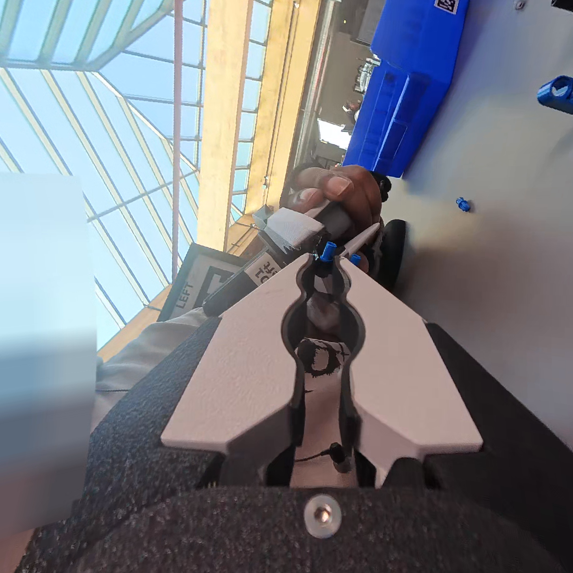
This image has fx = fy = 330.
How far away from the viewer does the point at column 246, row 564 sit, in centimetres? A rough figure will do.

5 centimetres from the camera.

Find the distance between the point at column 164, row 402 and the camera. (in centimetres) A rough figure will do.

Estimated at 7 centimetres.

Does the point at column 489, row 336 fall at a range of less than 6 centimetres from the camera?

No

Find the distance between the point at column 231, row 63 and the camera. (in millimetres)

The point at column 231, row 63 sits about 4798 millimetres away.

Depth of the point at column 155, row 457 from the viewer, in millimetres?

Maybe 64 millimetres.

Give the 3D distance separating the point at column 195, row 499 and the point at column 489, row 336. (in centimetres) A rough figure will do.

Roughly 13 centimetres in a straight line.

